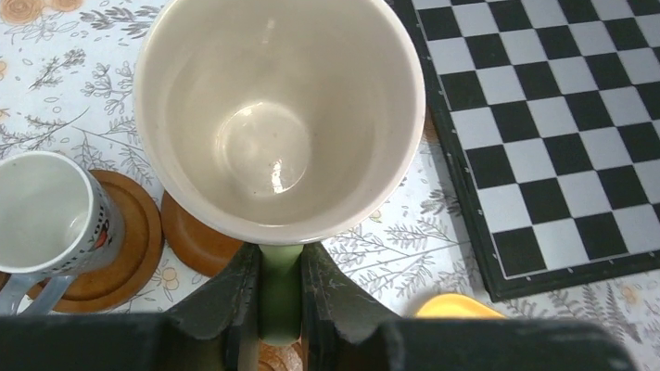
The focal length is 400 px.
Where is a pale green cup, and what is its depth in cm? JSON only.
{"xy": [279, 101], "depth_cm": 16.5}
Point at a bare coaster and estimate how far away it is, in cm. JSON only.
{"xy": [194, 242], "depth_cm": 30.0}
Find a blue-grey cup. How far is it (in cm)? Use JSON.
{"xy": [34, 211], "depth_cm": 25.3}
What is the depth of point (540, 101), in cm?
34.5
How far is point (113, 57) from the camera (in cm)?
35.4
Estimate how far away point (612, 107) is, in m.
0.35
